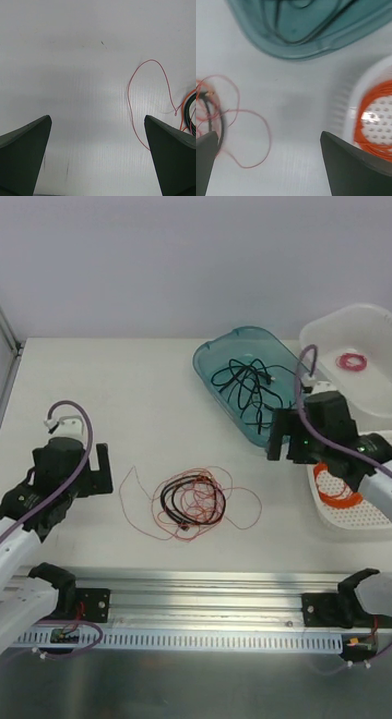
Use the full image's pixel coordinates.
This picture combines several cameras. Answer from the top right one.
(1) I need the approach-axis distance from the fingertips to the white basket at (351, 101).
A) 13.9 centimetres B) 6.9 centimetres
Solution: B) 6.9 centimetres
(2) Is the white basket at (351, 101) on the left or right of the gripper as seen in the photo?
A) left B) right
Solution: B) right
